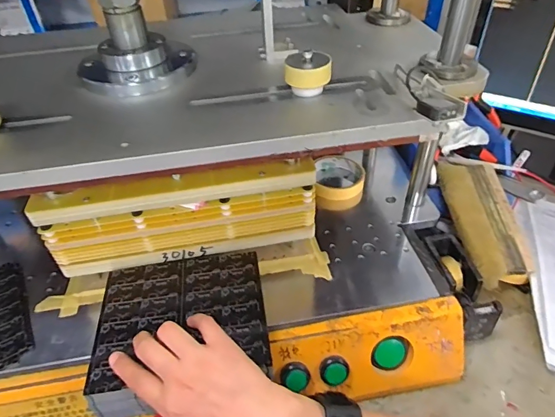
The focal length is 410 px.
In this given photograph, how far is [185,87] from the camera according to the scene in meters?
0.454

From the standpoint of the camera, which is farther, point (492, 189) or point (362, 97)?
point (492, 189)

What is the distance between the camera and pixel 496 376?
1.569ft

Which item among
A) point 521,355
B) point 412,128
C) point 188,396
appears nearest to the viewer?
point 188,396

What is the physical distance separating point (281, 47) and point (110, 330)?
1.200 ft

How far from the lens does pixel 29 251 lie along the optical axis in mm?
598

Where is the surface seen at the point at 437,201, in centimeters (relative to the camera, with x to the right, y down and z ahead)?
(24.6, -1.1, 62.7)

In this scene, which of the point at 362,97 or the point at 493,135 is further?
the point at 493,135

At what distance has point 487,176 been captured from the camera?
1.985 feet

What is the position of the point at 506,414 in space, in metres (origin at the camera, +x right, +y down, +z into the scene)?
(0.251, 0.226, 0.447)

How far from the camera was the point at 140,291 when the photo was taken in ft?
1.425

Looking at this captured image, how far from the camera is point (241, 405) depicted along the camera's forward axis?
323 millimetres

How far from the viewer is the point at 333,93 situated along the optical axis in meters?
0.425

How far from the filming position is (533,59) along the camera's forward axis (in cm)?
67.6

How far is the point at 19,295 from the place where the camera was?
0.481m

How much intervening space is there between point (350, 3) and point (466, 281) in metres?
0.438

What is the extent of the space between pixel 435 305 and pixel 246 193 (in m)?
0.245

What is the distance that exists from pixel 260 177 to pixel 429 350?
27.0 centimetres

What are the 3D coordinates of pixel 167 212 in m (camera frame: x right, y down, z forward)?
(-0.118, 0.004, 0.433)

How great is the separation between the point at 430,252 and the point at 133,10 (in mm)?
456

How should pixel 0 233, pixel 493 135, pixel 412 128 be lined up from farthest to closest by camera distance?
1. pixel 493 135
2. pixel 0 233
3. pixel 412 128

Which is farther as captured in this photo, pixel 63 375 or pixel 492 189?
pixel 492 189

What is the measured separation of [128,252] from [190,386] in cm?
18.3
